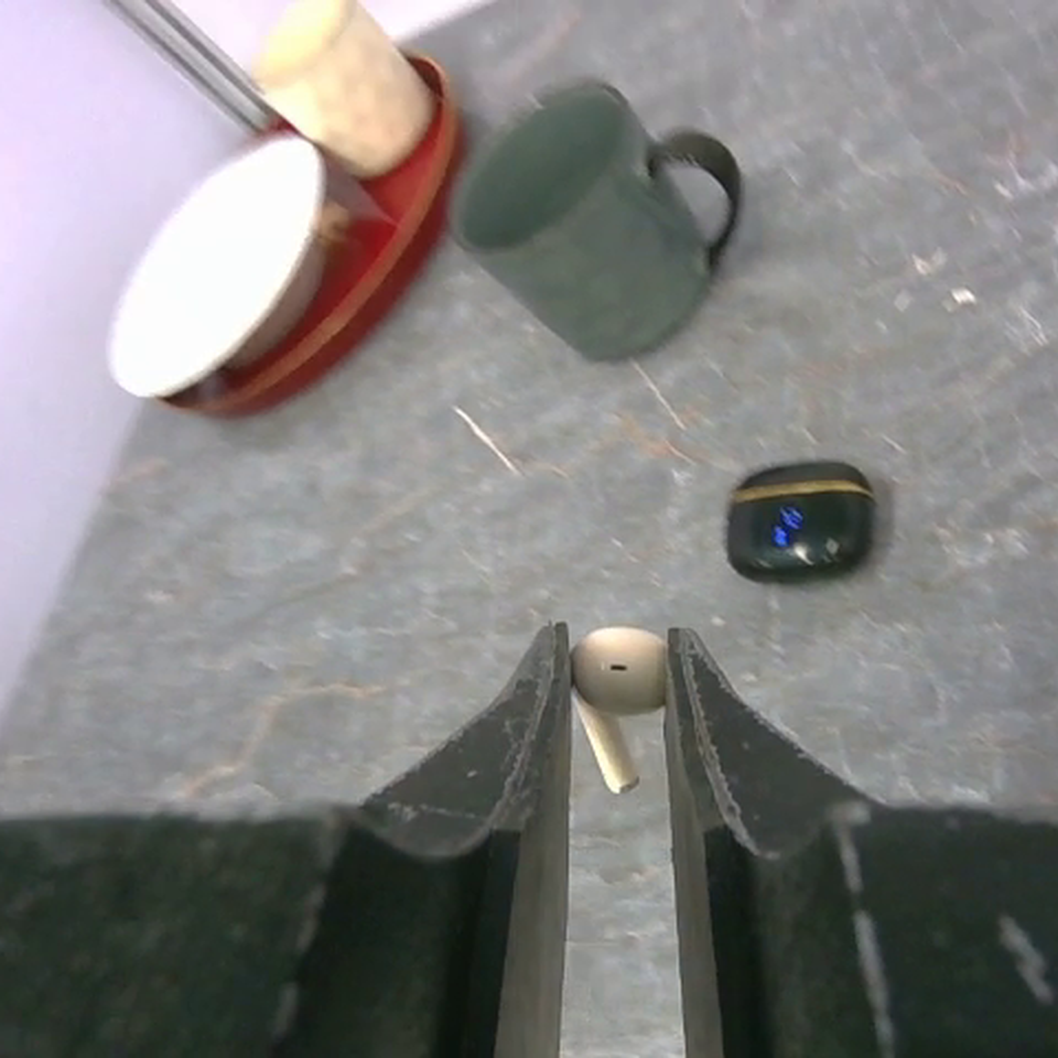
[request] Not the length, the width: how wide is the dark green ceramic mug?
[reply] roughly 116 millimetres
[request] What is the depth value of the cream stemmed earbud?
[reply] roughly 146 millimetres
